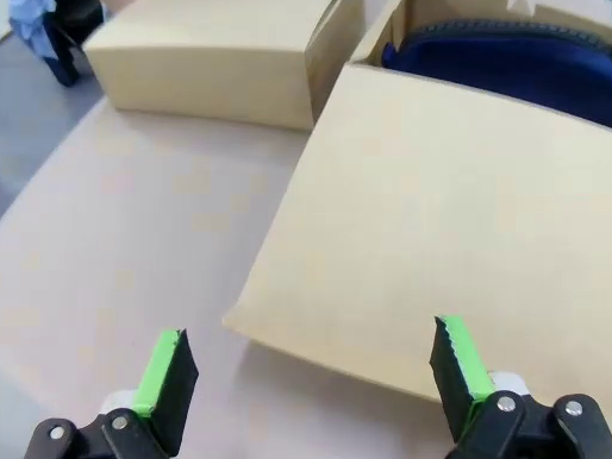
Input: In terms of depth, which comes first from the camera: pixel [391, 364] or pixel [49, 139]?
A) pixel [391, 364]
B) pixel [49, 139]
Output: A
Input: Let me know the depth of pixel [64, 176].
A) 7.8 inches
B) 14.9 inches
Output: B
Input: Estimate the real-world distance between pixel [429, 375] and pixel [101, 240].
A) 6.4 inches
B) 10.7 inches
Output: B
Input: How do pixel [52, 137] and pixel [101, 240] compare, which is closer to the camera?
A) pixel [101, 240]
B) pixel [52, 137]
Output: A
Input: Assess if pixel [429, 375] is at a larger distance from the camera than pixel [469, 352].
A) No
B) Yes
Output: B
